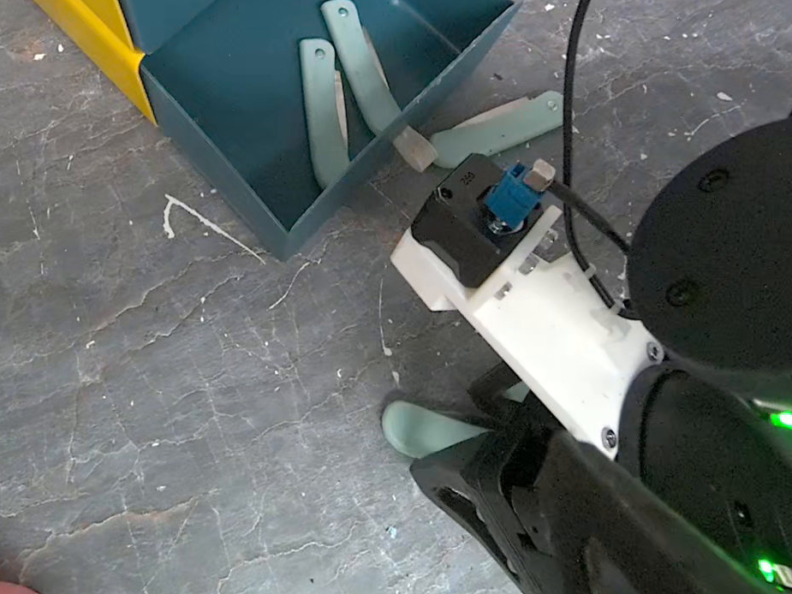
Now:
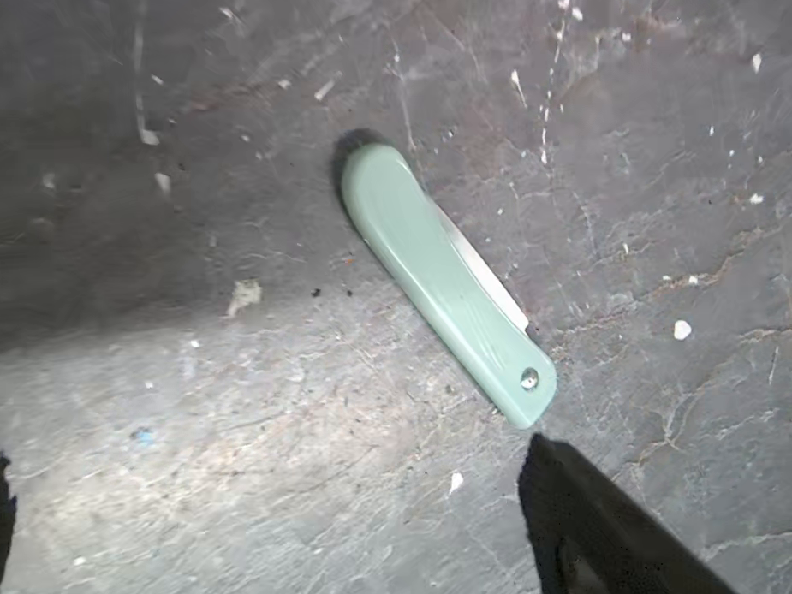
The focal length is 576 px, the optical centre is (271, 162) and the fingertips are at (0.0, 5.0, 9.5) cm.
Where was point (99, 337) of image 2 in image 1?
[366, 464]
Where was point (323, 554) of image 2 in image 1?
out of view
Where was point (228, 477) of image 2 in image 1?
[444, 568]
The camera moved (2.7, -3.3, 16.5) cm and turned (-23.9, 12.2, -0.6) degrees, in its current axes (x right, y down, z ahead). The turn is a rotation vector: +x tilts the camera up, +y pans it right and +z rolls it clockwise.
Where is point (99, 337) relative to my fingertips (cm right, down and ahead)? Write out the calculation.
Same point in image 1: (366, 464)
Lens distortion: small, but non-square pixels can throw off triangulation
Depth by eye: about 15.7 cm
Right of the camera: about -4.7 cm
Down from the camera: about 4.5 cm
From the fingertips = (right, down, depth) - fingertips = (-4.7, 4.5, 15.7) - (0.0, 5.0, 9.5) = (-4.7, -0.5, 6.2) cm
Would closing now pinch that exact spot? no
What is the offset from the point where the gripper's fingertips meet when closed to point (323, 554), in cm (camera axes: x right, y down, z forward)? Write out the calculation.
Same point in image 1: out of view, so can't triangulate
Depth by eye: about 17.2 cm
Right of the camera: about 1.5 cm
Down from the camera: about 11.0 cm
From the fingertips = (right, down, depth) - fingertips = (1.5, 11.0, 17.2) - (0.0, 5.0, 9.5) = (1.5, 6.0, 7.7) cm
Would closing now pinch that exact spot? no
